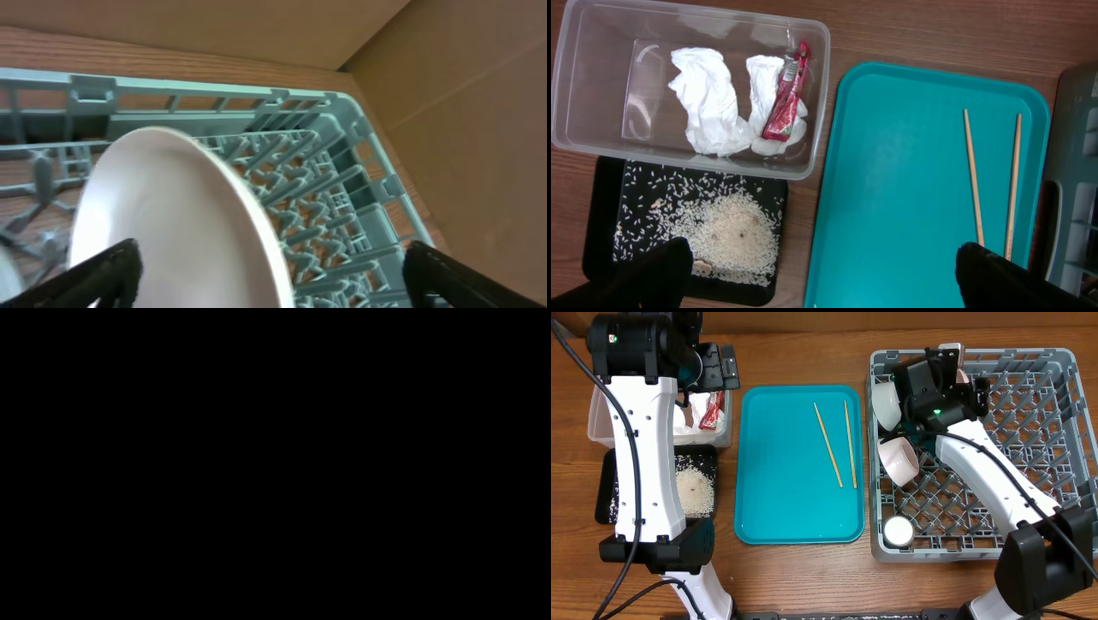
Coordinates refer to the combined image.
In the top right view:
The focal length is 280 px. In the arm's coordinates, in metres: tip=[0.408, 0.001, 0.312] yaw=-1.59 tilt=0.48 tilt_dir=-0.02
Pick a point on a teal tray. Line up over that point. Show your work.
Teal tray: at (893, 215)
Spot straight below the gripper: (824, 184)
Error right in the picture ≈ 0.100 m
Error up in the picture ≈ -0.044 m
Picture right, in the arm's axes = (cos(yaw), sin(yaw)) = (cos(-1.59), sin(-1.59)) = (-0.019, -1.000)
Picture up, in the arm's axes = (-sin(yaw), cos(yaw)) = (1.000, -0.019)
Move = error right · picture right + error up · picture up = 0.100 · (-0.019, -1.000) + (-0.044) · (1.000, -0.019) = (-0.046, -0.099) m
Goal = tip + move = (0.408, 0.001) + (-0.046, -0.099) = (0.362, -0.098) m
Length of the move = √((-0.046)² + (-0.099)²) = 0.109 m
Lined up to begin with (within 0.02 m)? 0.109 ≥ 0.02, so no
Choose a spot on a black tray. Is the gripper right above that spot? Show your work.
Black tray: at (603, 223)
Spot straight below the gripper: (824, 184)
Error right in the picture ≈ -0.317 m
Error up in the picture ≈ -0.057 m
Picture right, in the arm's axes = (cos(yaw), sin(yaw)) = (cos(-1.59), sin(-1.59)) = (-0.019, -1.000)
Picture up, in the arm's axes = (-sin(yaw), cos(yaw)) = (1.000, -0.019)
Move = error right · picture right + error up · picture up = -0.317 · (-0.019, -1.000) + (-0.057) · (1.000, -0.019) = (-0.051, 0.318) m
Goal = tip + move = (0.408, 0.001) + (-0.051, 0.318) = (0.357, 0.319) m
Length of the move = √((-0.051)² + 0.318²) = 0.322 m
Lined up (within 0.02 m)? 0.322 ≥ 0.02, so no
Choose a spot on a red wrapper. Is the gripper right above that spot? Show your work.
Red wrapper: at (784, 98)
Spot straight below the gripper: (824, 184)
Error right in the picture ≈ -0.055 m
Error up in the picture ≈ 0.115 m
Picture right, in the arm's axes = (cos(yaw), sin(yaw)) = (cos(-1.59), sin(-1.59)) = (-0.019, -1.000)
Picture up, in the arm's axes = (-sin(yaw), cos(yaw)) = (1.000, -0.019)
Move = error right · picture right + error up · picture up = -0.055 · (-0.019, -1.000) + 0.115 · (1.000, -0.019) = (0.116, 0.053) m
Goal = tip + move = (0.408, 0.001) + (0.116, 0.053) = (0.524, 0.054) m
Length of the move = √(0.116² + 0.053²) = 0.128 m
Lined up (within 0.02 m)? 0.128 ≥ 0.02, so no
